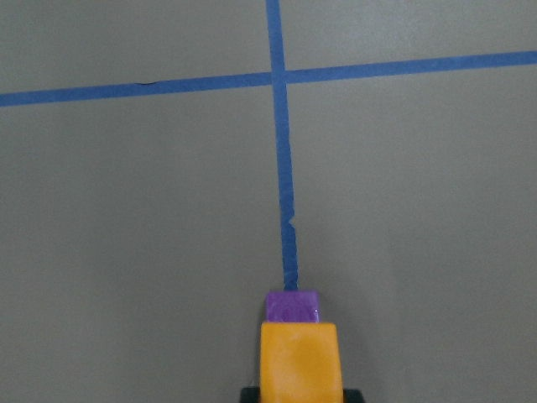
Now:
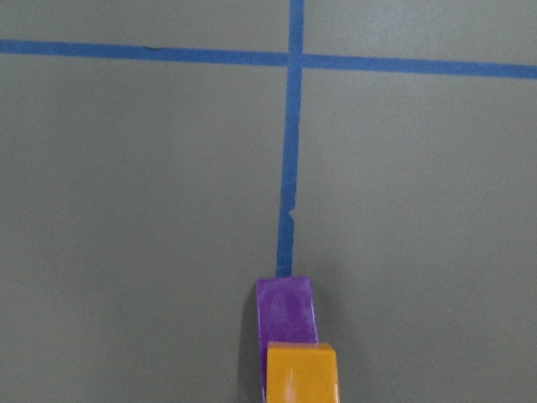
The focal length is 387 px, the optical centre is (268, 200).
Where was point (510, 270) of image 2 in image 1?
[506, 252]
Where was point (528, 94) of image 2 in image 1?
[505, 81]
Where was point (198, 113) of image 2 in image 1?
[194, 139]
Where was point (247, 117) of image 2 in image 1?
[240, 137]
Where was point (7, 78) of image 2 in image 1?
[16, 128]
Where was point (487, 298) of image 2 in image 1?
[487, 281]
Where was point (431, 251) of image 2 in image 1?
[428, 243]
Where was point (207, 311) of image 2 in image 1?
[224, 323]
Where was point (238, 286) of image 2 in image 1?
[250, 296]
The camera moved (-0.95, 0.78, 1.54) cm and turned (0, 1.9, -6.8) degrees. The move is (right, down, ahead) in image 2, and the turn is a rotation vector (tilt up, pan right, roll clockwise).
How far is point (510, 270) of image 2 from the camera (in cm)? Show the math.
Match in image 1: (506, 252)
Lens distortion: small
With the camera's turn undone = (506, 252) rotated by (0, -1.9, 6.8) degrees = (481, 278)
Shift in x = 481 − 510 = -29 px
Pixels from centre = 481 − 268 = 213 px
Depth = (focal length × move right − pixels from centre × move ahead) / shift = (387 × (-0.95) − 213 × 1.54) / (-29) = (-367.65 − 328.02) / (-29) = -695.67 / (-29) = 24.0 cm
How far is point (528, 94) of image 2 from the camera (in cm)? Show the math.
Match in image 1: (505, 81)
Lens distortion: small
With the camera's turn undone = (505, 81) rotated by (0, -1.9, 6.8) degrees = (500, 111)
Shift in x = 500 − 528 = -28 px
Pixels from centre = 500 − 268 = 232 px
Depth = (focal length × move right − pixels from centre × move ahead) / shift = (387 × (-0.95) − 232 × 1.54) / (-28) = (-367.65 − 357.28) / (-28) = -724.93 / (-28) = 25.9 cm
